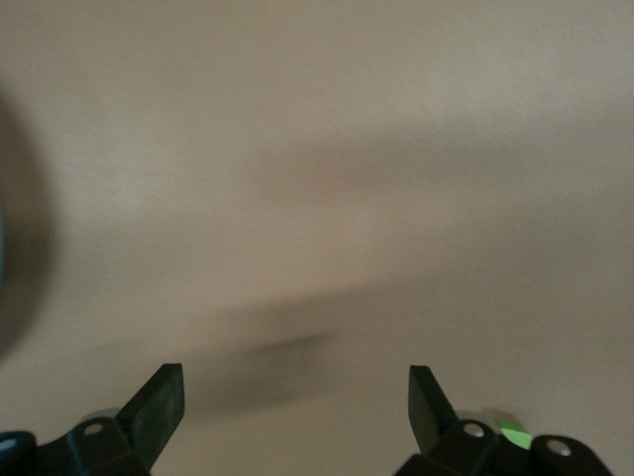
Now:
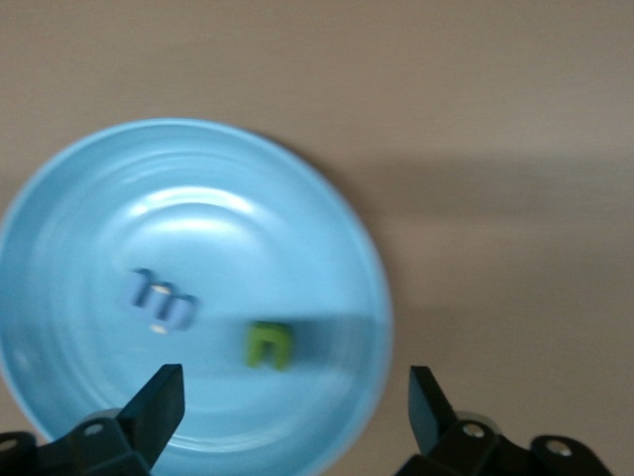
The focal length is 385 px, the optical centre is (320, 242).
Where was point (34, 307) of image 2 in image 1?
out of view
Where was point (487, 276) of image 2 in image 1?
[123, 104]
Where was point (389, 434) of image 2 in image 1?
[80, 313]
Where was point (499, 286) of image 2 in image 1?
[140, 113]
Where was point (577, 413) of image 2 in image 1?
[271, 241]
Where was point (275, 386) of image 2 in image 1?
out of view
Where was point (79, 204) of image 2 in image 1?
out of view
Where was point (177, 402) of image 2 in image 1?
on the gripper
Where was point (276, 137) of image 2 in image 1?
out of view
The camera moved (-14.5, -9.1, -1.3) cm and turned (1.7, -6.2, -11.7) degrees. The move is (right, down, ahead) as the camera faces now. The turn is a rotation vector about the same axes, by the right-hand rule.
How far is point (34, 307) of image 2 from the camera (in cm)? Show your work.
Match in image 1: out of view, so can't triangulate
Depth ≈ 20.2 cm
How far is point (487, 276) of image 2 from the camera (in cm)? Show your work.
Match in image 1: (123, 104)
Lens distortion: small
Without the rotation = (123, 104) rotated by (-1.7, 6.2, 11.7) degrees = (203, 91)
Disparity in x = 203 - 487 = -284 px
Pixels from centre = 203 - 320 = -117 px
Depth = (focal length · move right - pixels from centre · move ahead) / disparity = (385 · (-14.5) - (-117) · (-1.3)) / (-284) = (-5582.5 - 152.1) / (-284) = -5734.6 / (-284) = 20.2 cm
